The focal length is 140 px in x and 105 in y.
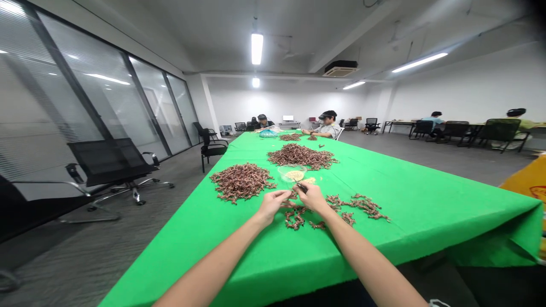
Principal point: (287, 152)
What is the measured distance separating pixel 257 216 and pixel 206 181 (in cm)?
44.6

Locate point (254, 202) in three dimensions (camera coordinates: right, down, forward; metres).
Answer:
(-0.119, 0.238, 0.489)

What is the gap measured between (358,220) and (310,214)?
0.139m

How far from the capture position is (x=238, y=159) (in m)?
0.990

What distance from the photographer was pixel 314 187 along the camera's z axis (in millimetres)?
411

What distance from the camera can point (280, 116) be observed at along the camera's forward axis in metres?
6.590

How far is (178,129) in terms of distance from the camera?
19.026 ft

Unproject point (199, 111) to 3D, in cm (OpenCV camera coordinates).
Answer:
(-294.3, -183.0, 449.6)

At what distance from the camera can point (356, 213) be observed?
42.0 centimetres

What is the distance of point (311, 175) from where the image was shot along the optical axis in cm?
69.5

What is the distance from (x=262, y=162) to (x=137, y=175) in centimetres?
185.2

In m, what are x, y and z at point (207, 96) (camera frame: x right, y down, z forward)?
(-2.826, -2.660, 4.764)

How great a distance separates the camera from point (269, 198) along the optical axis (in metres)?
0.400

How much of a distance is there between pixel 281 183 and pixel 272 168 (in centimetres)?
20.1

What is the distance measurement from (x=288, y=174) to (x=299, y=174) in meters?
0.053

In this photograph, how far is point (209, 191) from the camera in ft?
1.854

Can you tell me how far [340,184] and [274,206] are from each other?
35.4 centimetres

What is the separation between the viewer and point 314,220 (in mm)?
390
